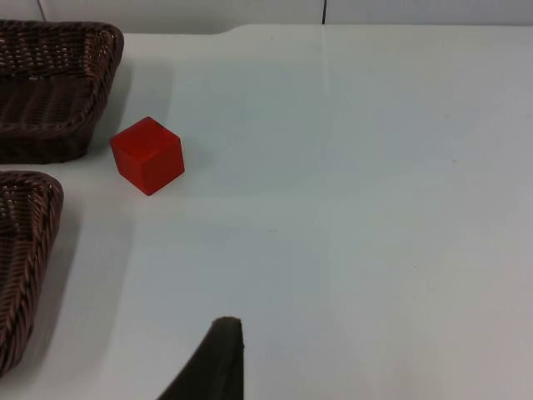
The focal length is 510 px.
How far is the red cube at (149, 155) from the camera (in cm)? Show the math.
Actual size ~ 6.7 cm
Opposite edges: (132, 125), (166, 185)
Size in the image = sqrt((166 - 132)**2 + (185 - 125)**2) = 69 px
Depth = focal length * actual size / size in the image = 510 * 6.7 / 69 = 49.5 cm
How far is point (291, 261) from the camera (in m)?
0.47
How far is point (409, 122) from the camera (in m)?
0.59
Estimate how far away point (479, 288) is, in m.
0.45
